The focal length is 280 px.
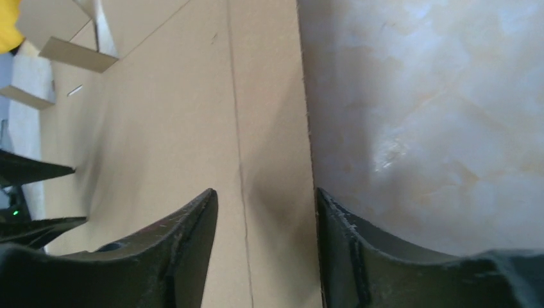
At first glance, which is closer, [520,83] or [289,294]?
[520,83]

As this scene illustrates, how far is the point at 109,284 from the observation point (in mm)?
50

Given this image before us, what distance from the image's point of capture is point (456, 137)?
111mm

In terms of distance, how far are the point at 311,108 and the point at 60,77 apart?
0.450 meters

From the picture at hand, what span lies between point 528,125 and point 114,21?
0.355 metres

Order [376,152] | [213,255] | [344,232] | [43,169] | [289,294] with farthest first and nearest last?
[43,169] > [213,255] > [289,294] > [376,152] > [344,232]

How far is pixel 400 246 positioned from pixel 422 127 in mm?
64

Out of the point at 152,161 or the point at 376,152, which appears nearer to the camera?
the point at 376,152

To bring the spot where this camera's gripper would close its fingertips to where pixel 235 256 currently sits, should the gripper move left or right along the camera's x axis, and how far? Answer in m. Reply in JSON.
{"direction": "left", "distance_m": 0.020}

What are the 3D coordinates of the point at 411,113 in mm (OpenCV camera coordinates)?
(61, -19, 121)

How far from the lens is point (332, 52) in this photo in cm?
14.3

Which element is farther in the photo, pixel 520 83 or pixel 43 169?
pixel 43 169

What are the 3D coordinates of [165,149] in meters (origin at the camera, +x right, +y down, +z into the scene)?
(-0.093, -0.006, 0.239)

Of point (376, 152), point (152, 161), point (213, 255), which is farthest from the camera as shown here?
point (152, 161)

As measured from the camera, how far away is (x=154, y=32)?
0.244 metres

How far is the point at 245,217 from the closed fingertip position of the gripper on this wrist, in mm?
37

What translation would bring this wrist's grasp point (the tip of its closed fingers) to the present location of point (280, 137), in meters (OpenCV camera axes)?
(0.008, -0.031, 0.010)

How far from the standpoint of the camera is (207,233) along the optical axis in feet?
0.403

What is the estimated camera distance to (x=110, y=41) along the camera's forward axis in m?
0.306

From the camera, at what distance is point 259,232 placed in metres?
0.170

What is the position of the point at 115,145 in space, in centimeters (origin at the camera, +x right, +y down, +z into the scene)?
(-17.4, -1.1, 30.6)

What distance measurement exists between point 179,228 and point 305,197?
7.7 cm

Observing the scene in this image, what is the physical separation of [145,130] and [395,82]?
0.223 m

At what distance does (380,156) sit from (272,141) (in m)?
0.061

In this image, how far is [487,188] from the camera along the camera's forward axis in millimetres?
105

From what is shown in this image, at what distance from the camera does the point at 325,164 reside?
148 millimetres

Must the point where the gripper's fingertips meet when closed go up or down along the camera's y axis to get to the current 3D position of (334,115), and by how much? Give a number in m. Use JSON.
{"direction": "up", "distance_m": 0.041}
